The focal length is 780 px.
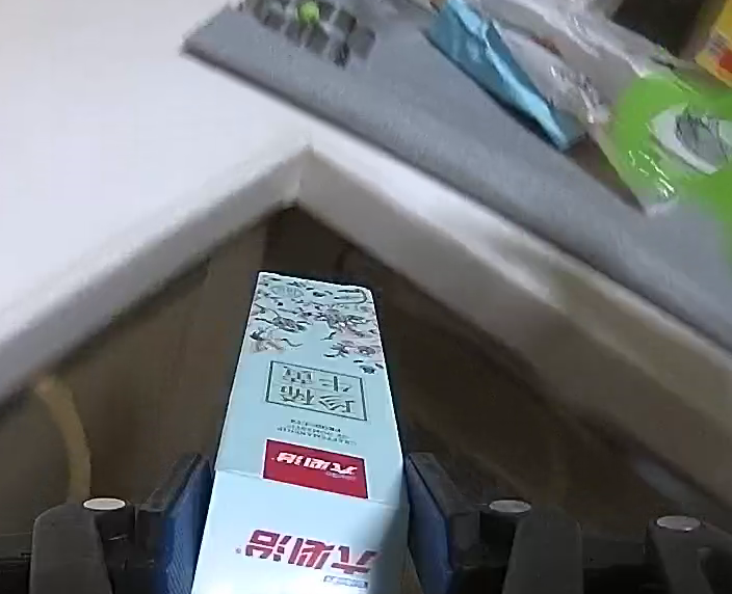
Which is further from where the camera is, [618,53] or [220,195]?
[618,53]

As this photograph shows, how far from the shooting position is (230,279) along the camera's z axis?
0.448 m

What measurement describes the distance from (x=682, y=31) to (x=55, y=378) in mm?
702

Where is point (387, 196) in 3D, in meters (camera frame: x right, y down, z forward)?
(0.011, -0.052, 0.402)

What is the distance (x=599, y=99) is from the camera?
0.455 m

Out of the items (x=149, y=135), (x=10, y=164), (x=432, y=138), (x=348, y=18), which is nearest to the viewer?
(x=10, y=164)

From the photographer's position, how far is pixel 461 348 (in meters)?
0.443

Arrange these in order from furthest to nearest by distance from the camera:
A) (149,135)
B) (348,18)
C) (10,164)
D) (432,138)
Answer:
(348,18)
(432,138)
(149,135)
(10,164)

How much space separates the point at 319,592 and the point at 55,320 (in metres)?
0.204

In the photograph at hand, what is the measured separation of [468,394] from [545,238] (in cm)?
10.6

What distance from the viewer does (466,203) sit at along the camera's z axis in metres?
0.419

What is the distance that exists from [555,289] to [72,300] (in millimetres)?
236

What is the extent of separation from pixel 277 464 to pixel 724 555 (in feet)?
0.254

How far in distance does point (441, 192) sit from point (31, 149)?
21.4cm

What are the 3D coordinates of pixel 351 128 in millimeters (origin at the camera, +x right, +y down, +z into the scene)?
(-7, -95, 427)

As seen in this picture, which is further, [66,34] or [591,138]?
[591,138]

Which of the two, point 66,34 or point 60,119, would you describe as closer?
point 60,119

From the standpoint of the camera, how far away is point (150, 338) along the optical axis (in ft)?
1.296

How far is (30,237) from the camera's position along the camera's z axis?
0.968 ft

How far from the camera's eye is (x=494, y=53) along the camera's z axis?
1.565 feet

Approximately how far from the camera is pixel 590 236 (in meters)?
0.413

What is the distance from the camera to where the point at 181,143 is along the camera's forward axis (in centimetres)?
37.2

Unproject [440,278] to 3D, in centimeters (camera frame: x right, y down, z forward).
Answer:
(3.9, -1.0, 40.6)
